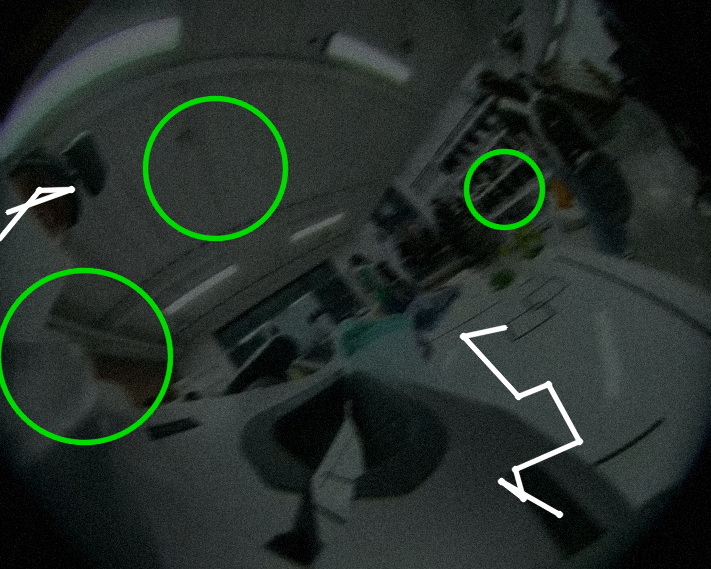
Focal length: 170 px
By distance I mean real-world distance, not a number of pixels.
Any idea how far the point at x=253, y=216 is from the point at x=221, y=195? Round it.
0.6 m

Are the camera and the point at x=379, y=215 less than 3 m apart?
no

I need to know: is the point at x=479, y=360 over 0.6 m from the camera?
no

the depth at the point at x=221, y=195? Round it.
1.4 m

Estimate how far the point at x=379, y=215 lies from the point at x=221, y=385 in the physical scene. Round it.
6.8 m

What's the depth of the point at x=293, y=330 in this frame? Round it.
3.8 m

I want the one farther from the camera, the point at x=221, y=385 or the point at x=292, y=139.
the point at x=221, y=385

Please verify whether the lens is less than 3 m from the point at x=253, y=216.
yes

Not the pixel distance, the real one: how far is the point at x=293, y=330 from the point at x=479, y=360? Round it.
3.9 m

